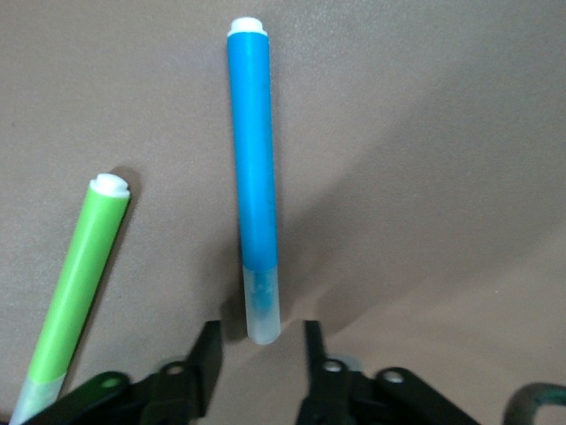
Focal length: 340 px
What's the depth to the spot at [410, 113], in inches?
5.7 inches, roughly.
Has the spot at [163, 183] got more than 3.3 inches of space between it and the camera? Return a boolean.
True
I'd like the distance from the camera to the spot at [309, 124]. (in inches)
5.6 inches, roughly.
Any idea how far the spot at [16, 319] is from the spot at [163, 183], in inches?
Best guess: 3.6 inches.
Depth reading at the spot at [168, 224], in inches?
5.8 inches from the camera.
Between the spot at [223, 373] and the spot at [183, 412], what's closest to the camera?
That would be the spot at [183, 412].
